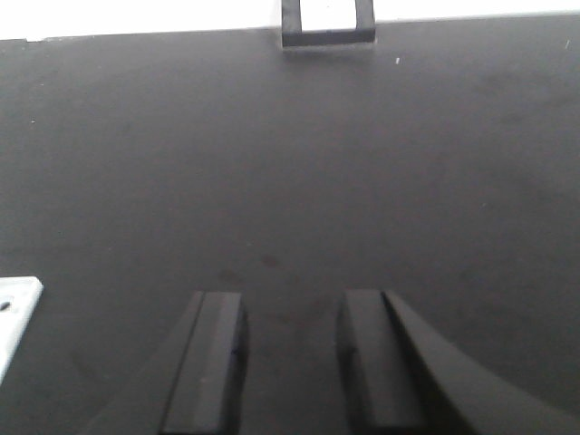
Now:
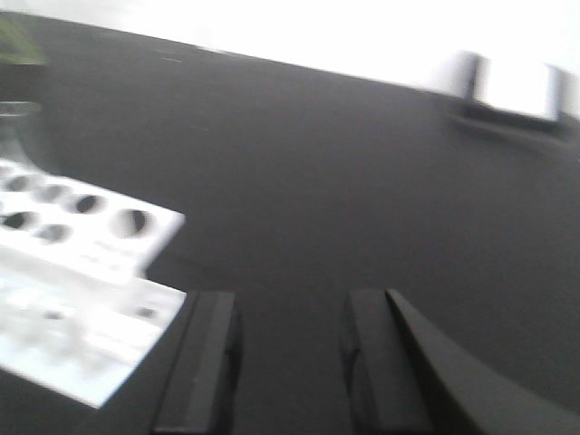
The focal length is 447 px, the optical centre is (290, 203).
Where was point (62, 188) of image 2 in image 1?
out of view
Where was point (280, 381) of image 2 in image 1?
[134, 317]
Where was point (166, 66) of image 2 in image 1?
out of view
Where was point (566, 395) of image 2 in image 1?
[369, 241]
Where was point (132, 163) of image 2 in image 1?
out of view
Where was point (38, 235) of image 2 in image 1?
out of view
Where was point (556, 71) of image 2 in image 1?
out of view
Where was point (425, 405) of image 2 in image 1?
on the gripper
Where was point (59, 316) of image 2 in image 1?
out of view
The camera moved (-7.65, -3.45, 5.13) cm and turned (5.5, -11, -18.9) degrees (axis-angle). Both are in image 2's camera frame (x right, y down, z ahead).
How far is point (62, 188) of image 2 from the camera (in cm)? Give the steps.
Same point in image 1: out of view, so can't triangulate
Depth by eye: about 31.7 cm
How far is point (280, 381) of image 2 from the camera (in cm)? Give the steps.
Same point in image 1: (134, 317)
Lens distortion: small
Without the rotation = (134, 317) rotated by (-5.5, 11, 18.9) degrees = (187, 314)
Disparity in x = 187 - 280 = -93 px
Pixels from centre = 187 - 290 = -103 px
Depth = (focal length * move right - pixels from centre * move ahead) / disparity = (447 * (-7.65) - (-103) * 5.13) / (-93) = (-3419.55 - (-528.39)) / (-93) = -2891.16 / (-93) = 31.1 cm
